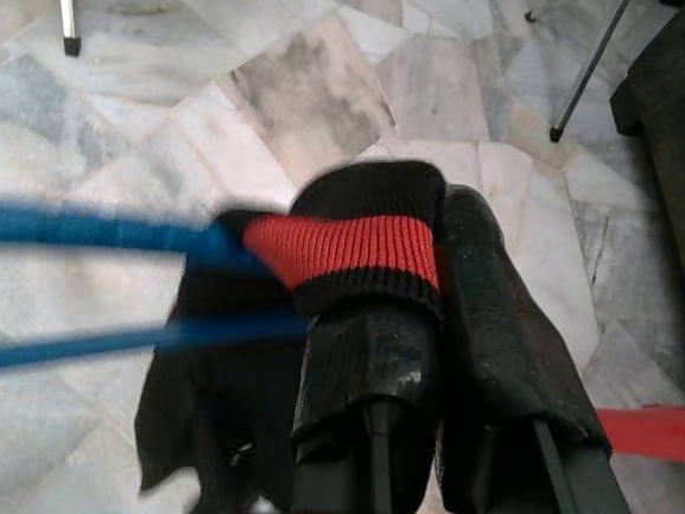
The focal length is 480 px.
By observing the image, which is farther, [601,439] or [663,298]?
[663,298]

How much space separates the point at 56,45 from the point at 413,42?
2.487 ft

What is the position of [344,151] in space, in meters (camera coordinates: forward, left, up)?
(0.981, -0.005, 0.216)

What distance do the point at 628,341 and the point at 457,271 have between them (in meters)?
1.127

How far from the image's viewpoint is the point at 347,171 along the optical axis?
8.9cm

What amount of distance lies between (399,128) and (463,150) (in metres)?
0.156

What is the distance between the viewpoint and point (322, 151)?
96.7 cm

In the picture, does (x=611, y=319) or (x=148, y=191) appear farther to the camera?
(x=611, y=319)

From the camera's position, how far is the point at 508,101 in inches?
46.14

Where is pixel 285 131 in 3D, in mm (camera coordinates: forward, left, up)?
(959, 113, 251)

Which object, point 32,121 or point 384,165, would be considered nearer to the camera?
point 384,165

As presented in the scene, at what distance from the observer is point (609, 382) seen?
956 mm

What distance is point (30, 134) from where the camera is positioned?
822 mm

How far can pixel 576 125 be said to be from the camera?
121.1 centimetres

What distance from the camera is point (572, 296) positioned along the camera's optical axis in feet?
3.313

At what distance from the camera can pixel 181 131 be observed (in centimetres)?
89.7

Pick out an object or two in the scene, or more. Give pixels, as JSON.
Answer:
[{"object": "red ribbed band", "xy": [350, 249]}]

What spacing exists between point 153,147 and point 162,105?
0.094 m
